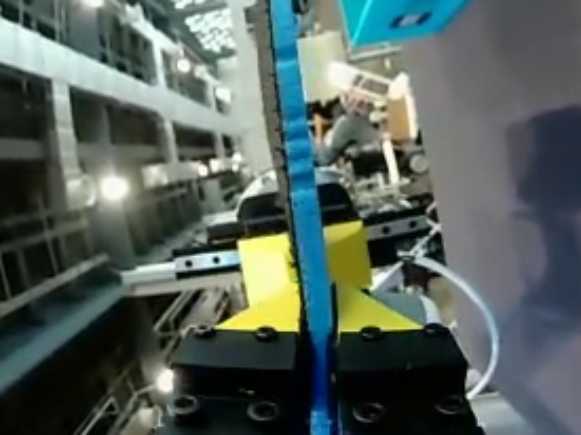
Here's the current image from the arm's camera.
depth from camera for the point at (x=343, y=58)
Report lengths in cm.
274 centimetres.

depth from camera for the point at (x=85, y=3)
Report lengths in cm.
653 centimetres.

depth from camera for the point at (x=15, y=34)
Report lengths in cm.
500 centimetres.

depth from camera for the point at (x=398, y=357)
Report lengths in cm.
8 centimetres.

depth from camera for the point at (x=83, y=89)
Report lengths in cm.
658 centimetres.

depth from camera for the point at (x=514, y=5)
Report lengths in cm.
38 centimetres.

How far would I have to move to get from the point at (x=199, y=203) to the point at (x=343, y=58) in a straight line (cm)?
628 centimetres.

